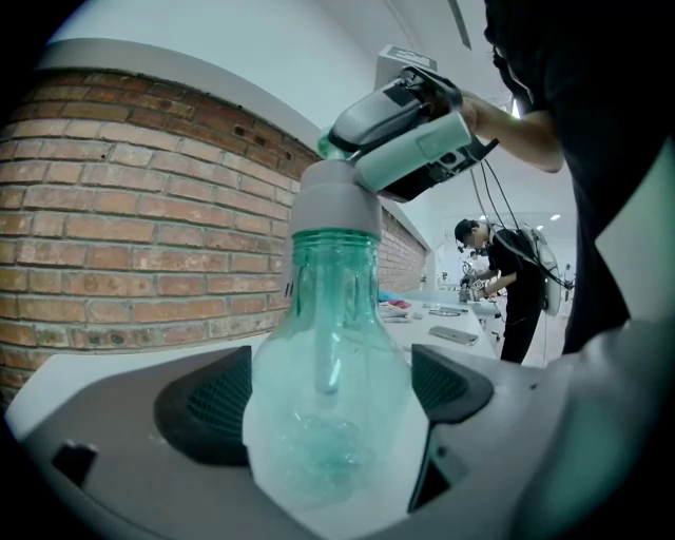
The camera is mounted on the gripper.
Does pixel x=197, y=335 fall at a range of less than 70 cm from the camera? Answer in JSON. Answer: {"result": true}
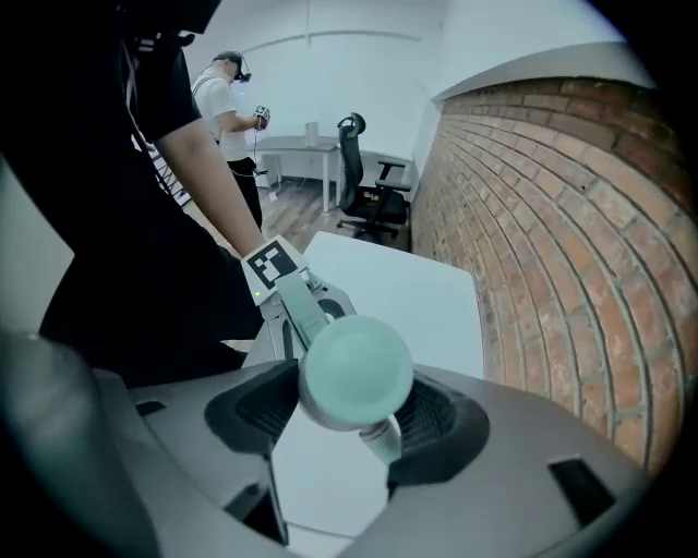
Does pixel x=496, y=286 fall at a range of less than 20 cm from the camera? Answer in JSON. Answer: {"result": false}
